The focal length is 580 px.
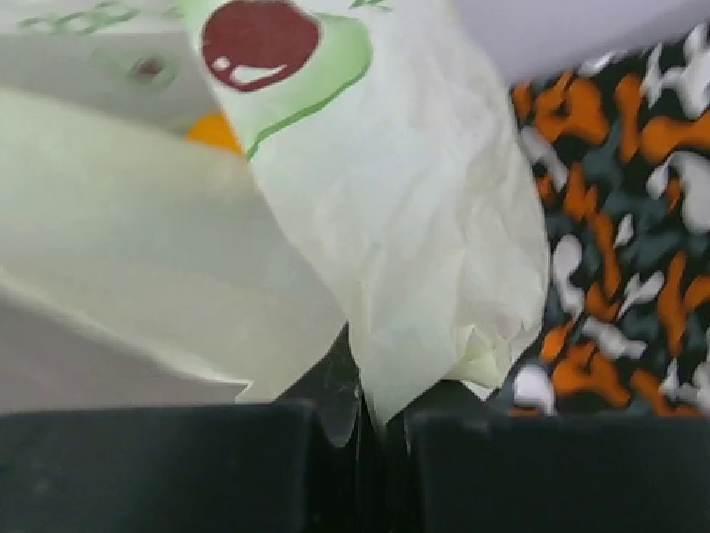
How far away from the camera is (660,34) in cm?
36.3

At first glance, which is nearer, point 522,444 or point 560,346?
point 522,444

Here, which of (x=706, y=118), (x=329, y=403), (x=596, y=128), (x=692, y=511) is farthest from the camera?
(x=596, y=128)

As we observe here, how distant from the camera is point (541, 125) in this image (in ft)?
1.447

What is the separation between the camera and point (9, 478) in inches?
1.32

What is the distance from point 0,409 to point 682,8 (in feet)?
1.667

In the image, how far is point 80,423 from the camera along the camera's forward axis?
0.035m

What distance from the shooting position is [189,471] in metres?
0.033

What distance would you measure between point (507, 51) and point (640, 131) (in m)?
0.135

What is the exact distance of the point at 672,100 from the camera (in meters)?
0.332

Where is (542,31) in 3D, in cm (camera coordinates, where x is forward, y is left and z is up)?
(41.3, -13.8, 17.2)

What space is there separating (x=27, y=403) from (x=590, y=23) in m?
0.460

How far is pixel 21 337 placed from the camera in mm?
415

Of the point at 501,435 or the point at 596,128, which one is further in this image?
the point at 596,128

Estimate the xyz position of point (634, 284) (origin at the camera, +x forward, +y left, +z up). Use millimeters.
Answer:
(394, -197, -13)

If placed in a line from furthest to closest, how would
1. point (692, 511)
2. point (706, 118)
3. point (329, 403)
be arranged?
1. point (706, 118)
2. point (329, 403)
3. point (692, 511)

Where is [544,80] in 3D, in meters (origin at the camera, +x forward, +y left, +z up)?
(0.416, -0.139, 0.137)

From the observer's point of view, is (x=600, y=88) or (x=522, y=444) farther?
(x=600, y=88)

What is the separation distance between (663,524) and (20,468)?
0.035 metres

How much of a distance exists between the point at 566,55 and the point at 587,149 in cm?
7.3

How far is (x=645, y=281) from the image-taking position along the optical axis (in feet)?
1.261

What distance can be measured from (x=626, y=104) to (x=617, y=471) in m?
0.385

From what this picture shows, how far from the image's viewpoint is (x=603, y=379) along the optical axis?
0.431 m
